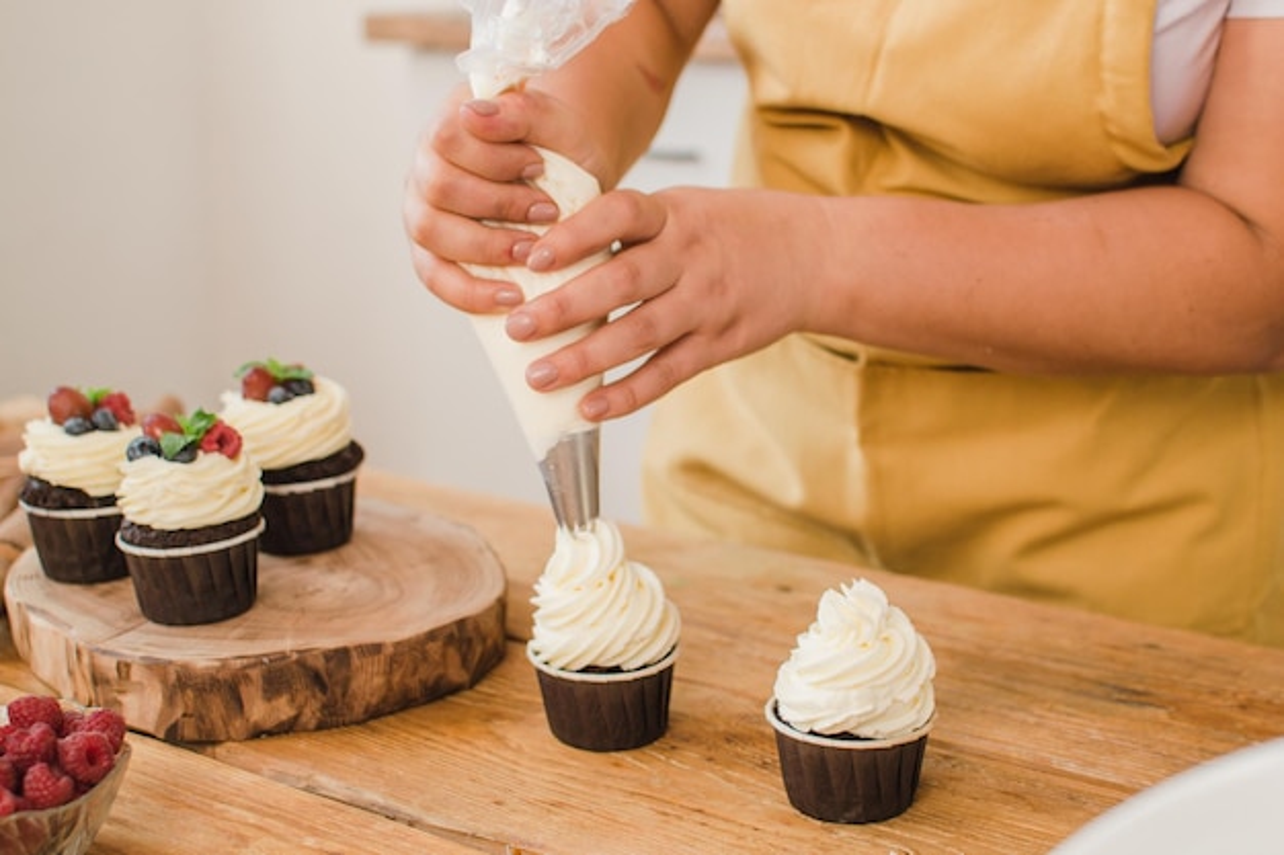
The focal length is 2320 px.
Which is the more faraway one, the cupcake with blueberry at pixel <191, 519> or the cupcake at pixel <854, 710>?

the cupcake with blueberry

Quick one: depth of the metal piping nozzle?

1014 mm

How far off is the point at <1055, 491> from whoever took this picture?

1187 mm

So how far away from us is the dark brown cupcake liner at pixel <848, 771> in this picture?

917 mm

I want to know how far the point at <759, 413> is from the camera.

1266 mm

How far away does the point at <58, 579> sit from the point where this was shot?

1110 mm

Compute the depth of the point at <292, 708> in camera coordinates.

1007 mm

Checking: how far is the cupcake with blueberry at pixel <191, 519> from the dark brown cupcake liner at pixel <848, 771>?

351 mm

